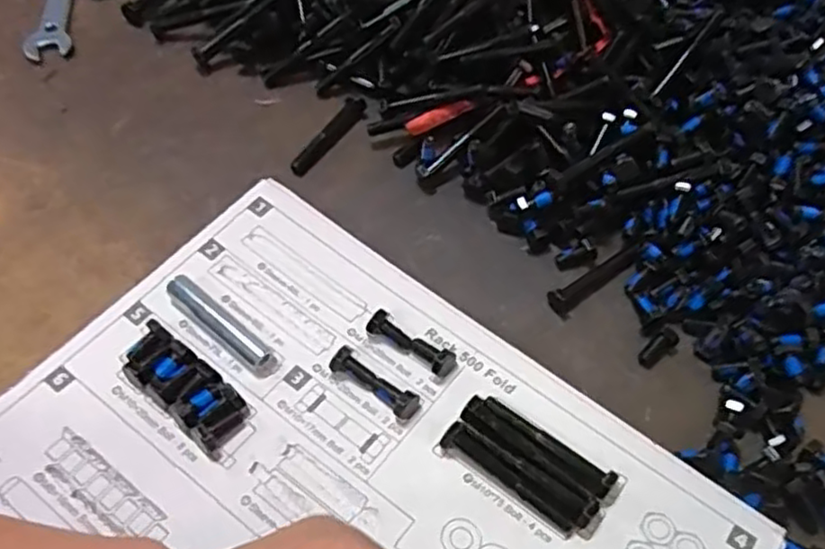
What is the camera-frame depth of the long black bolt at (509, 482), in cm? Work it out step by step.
Opposite edges: (446, 432), (576, 529)
Physical size across the view ≈ 8.5 cm
Size in pixels = √((576 - 446)² + (529 - 432)²) = 162 px
Focal length ≈ 690 px
Depth = focal length · physical size / size in pixels = 690 · 8.5 / 162 = 36.2 cm
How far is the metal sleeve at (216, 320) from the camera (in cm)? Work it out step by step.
Opposite edges: (170, 280), (273, 372)
Physical size across the view ≈ 7.9 cm
Size in pixels = √((273 - 170)² + (372 - 280)²) = 138 px
Depth = focal length · physical size / size in pixels = 690 · 7.9 / 138 = 39.5 cm
